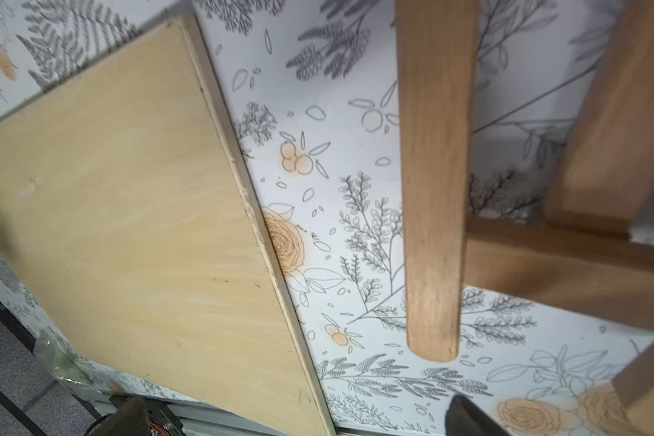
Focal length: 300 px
Closer to the jaws, the wooden easel at (572, 265) or is it the plywood board at (105, 190)? Tell me briefly. Answer: Should be the wooden easel.
